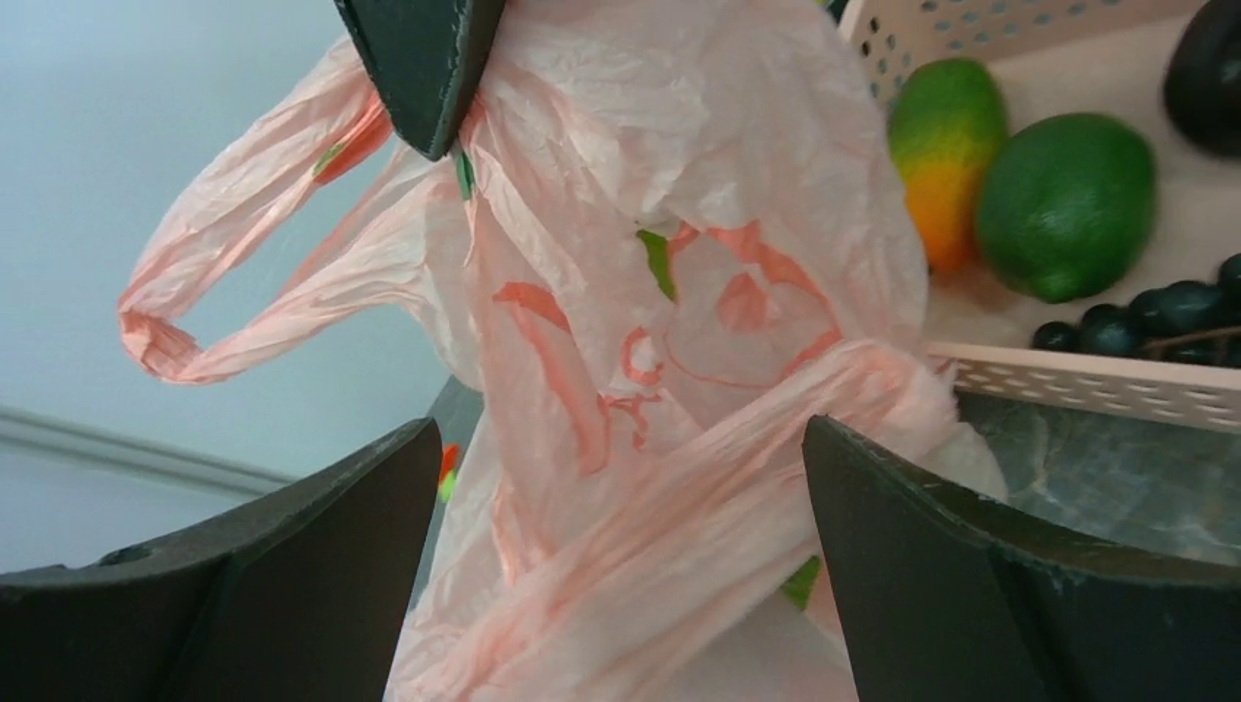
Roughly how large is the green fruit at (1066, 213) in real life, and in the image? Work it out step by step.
Real span ≈ 7.6 cm
Edge pixels: (1066, 114), (1066, 302)
Apparent span = 302 − 114 = 188 px
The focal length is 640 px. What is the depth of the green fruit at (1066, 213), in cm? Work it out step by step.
Depth = focal length × real span ÷ apparent span = 640 × 7.6 ÷ 188 = 25.9 cm
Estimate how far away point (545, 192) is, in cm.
15.4
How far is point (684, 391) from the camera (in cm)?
17.6
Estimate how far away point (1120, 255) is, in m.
0.238
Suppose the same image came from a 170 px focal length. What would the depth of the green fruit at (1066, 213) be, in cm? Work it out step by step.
Depth = focal length × real span ÷ apparent span = 170 × 7.6 ÷ 188 = 6.9 cm
